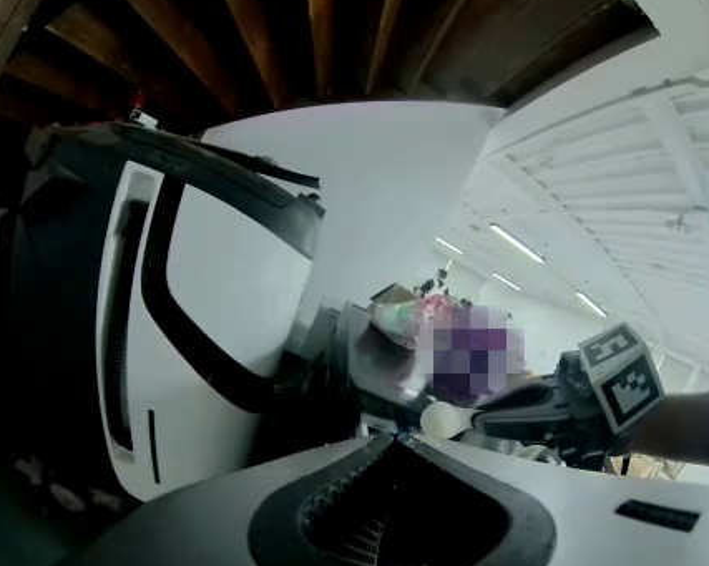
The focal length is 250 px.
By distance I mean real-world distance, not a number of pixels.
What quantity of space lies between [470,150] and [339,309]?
1.494 meters

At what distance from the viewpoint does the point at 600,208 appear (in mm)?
1844

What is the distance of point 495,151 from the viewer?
6.333ft

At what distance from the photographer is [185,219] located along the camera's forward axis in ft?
1.220

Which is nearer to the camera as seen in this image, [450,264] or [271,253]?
[271,253]

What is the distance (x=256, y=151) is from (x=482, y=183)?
8.805 ft

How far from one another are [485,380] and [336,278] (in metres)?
1.342

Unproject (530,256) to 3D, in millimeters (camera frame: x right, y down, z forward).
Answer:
(3136, -547, 3869)

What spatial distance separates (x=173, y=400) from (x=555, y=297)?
6.668 m

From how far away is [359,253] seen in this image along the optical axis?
67.71 inches

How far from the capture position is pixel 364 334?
59.3 centimetres

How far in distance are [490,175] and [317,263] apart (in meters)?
2.330

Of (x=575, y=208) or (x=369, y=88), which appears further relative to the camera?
(x=575, y=208)

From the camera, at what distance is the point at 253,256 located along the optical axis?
0.434 m

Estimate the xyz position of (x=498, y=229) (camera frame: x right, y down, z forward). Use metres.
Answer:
(2.361, -0.934, 3.731)

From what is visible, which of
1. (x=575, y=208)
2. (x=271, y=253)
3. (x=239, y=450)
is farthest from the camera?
(x=575, y=208)

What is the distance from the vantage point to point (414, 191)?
167.3 cm

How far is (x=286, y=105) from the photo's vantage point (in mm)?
1444

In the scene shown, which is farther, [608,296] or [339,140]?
[608,296]

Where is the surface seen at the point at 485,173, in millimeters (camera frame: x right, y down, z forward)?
(1508, -1340, 2632)

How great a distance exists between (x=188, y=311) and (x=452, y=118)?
195.2 cm

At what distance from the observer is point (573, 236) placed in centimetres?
257.5

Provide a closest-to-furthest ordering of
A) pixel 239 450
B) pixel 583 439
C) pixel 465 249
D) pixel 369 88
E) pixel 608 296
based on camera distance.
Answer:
pixel 583 439 → pixel 239 450 → pixel 369 88 → pixel 608 296 → pixel 465 249
